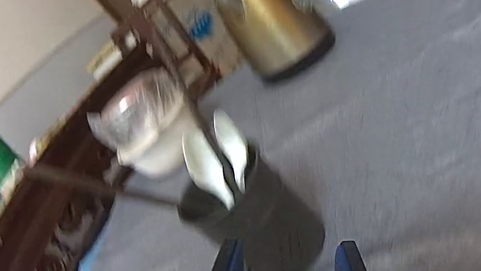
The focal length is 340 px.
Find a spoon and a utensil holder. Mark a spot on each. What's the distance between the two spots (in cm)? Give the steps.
Spoon: pixel (204, 166), depth ≈ 27.0 cm
Utensil holder: pixel (278, 229), depth ≈ 25.3 cm
Gap across the image ≈ 7.6 cm
Depth gap = 27.0 - 25.3 = 1.7 cm
Distance = sqrt(gap across the image^2 + depth gap^2) = sqrt(7.6^2 + 1.7^2) = 7.8 cm
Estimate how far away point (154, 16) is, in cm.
151.1
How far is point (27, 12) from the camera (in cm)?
152.6
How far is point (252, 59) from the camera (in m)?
0.551
